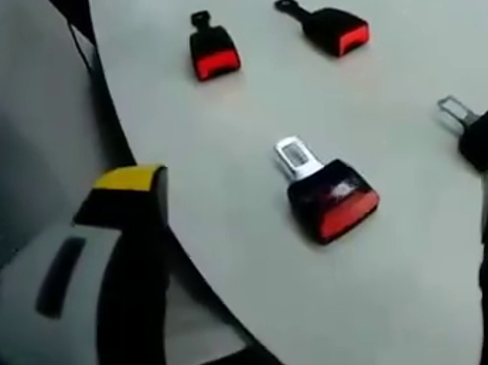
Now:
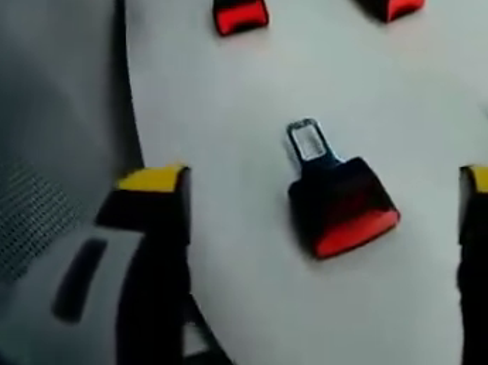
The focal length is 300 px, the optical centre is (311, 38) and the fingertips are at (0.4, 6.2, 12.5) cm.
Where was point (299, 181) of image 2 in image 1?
[293, 184]
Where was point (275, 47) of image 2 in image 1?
[249, 86]
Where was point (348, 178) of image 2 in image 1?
[333, 176]
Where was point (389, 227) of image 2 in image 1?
[373, 208]
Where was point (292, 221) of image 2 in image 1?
[293, 216]
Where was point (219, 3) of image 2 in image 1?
[196, 52]
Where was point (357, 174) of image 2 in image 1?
[339, 172]
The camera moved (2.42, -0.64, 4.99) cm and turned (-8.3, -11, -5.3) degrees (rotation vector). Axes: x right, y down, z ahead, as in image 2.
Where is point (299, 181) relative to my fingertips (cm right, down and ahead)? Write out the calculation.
Same point in image 1: (293, 184)
Lens distortion: noticeable, but triangulation still works here
Without the rotation = (293, 184) rotated by (8.3, 11, 5.3) degrees = (339, 134)
Shift in y = 134 − 181 = -47 px
Pixels from centre = 134 − 38 = 96 px
Depth = (focal length × move down − pixels from centre × move ahead) / shift = (300 × (-0.64) − 96 × 4.99) / (-47) = (-192 − 479.04) / (-47) = -671.04 / (-47) = 14.3 cm
Right of the camera ≈ -0.6 cm
Down from the camera ≈ 7.5 cm
From the fingertips = (right, down, depth) − fingertips = (-0.6, 7.5, 14.3) − (0.4, 6.2, 12.5) = (-1.0, 1.3, 1.8) cm
If I closed now, would that point be between the fingertips? no
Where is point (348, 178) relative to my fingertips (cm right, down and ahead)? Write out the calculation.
Same point in image 1: (333, 176)
Lens distortion: noticeable, but triangulation still works here
Without the rotation = (333, 176) rotated by (8.3, 11, 5.3) degrees = (379, 133)
Shift in y = 133 − 178 = -45 px
Pixels from centre = 133 − 38 = 95 px
Depth = (focal length × move down − pixels from centre × move ahead) / shift = (300 × (-0.64) − 95 × 4.99) / (-45) = (-192 − 474.05) / (-45) = -666.05 / (-45) = 14.8 cm
Right of the camera ≈ 2.0 cm
Down from the camera ≈ 7.6 cm
From the fingertips = (right, down, depth) − fingertips = (2.0, 7.6, 14.8) − (0.4, 6.2, 12.5) = (1.6, 1.4, 2.3) cm
If I closed now, would that point be between the fingertips? no
